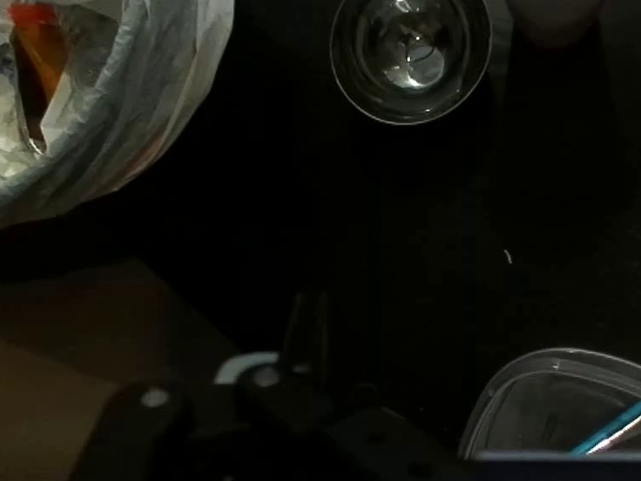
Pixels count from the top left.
farther from camera (the spot at (638, 185) vs the spot at (148, 447)): The spot at (638, 185).
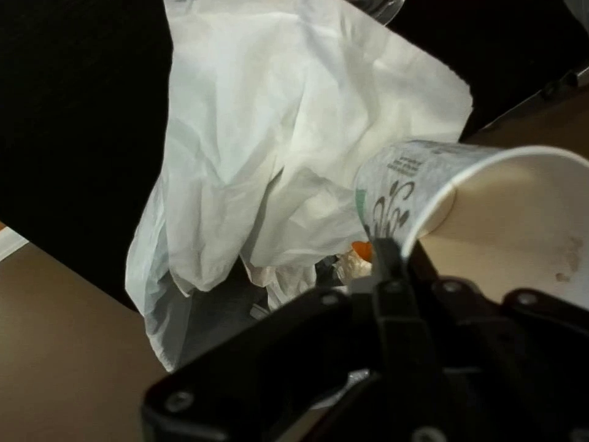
farther from camera (the spot at (225, 27) vs the spot at (351, 264)): The spot at (351, 264).
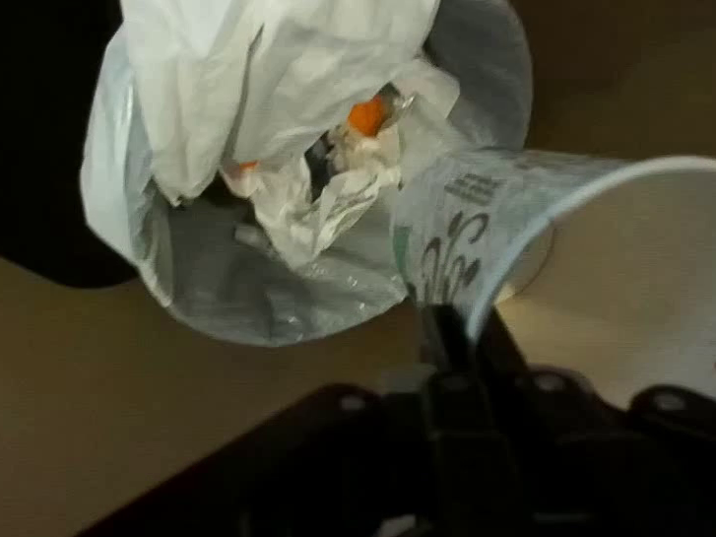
farther from camera (the spot at (456, 525) vs the spot at (695, 404)): The spot at (695, 404).
